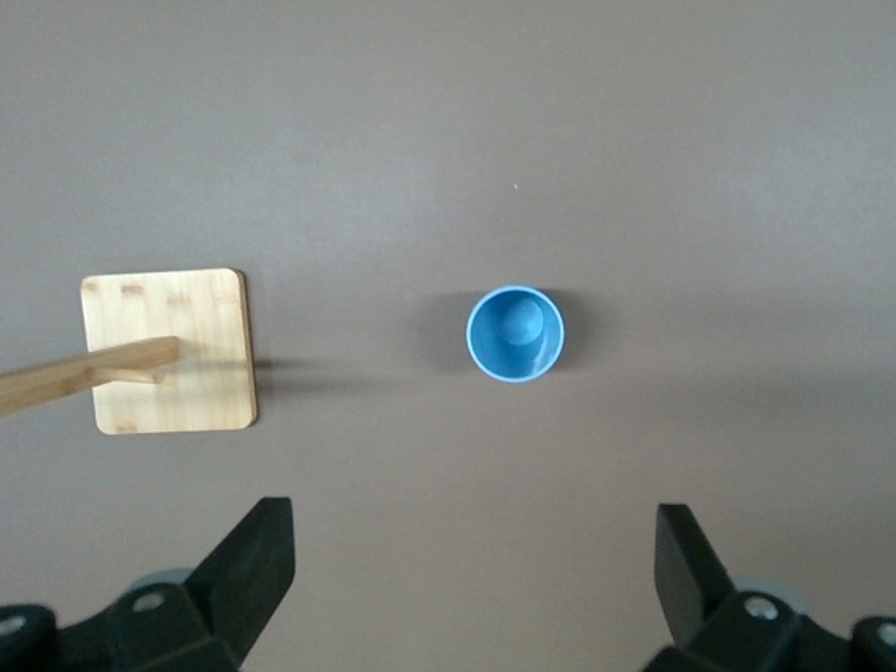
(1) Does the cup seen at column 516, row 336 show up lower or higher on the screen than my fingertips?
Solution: In the image, the cup seen at column 516, row 336 appears higher than the fingertips.
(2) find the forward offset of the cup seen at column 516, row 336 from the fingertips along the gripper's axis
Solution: 17.2 inches from the fingertips.
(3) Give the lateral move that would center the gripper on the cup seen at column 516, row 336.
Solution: 0.5 inches to the right, roughly.
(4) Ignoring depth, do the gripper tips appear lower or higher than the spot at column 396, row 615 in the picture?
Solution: The gripper tips are higher in the picture.
